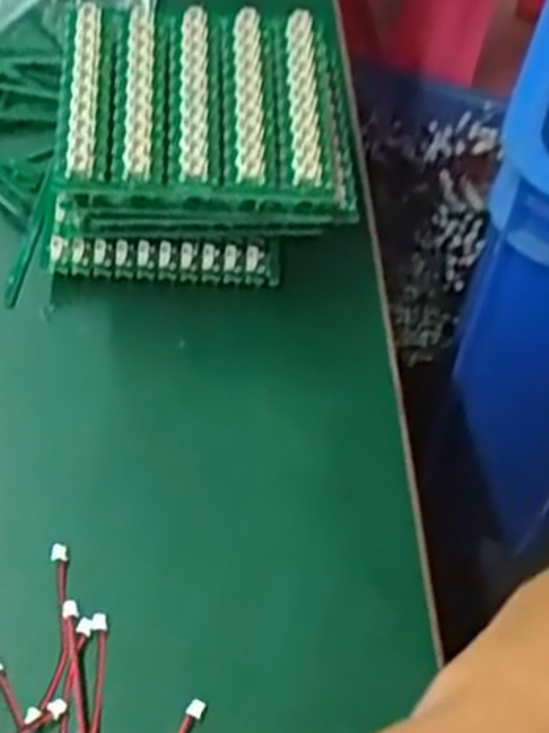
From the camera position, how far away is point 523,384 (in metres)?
0.592

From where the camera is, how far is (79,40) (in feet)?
1.199

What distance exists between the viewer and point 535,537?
0.670m

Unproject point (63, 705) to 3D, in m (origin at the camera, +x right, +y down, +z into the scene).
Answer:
(-0.059, 0.095, 0.273)

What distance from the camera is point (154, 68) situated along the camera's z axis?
36.6cm

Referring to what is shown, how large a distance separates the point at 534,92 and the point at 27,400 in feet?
0.973

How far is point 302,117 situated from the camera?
1.171 ft

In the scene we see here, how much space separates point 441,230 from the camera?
870mm

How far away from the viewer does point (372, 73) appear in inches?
41.60

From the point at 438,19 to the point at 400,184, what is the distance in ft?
1.752

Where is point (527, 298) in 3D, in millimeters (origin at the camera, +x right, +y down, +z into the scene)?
(125, -31, 540)

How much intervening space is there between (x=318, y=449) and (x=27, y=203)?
143 mm

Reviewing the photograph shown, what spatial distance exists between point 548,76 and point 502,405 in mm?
176

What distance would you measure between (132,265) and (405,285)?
1.601 ft

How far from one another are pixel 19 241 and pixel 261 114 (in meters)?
0.097

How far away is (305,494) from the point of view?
337mm

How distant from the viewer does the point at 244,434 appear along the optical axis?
344 millimetres

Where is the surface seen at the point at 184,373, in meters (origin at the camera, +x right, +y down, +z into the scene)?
(-0.031, 0.003, 0.351)
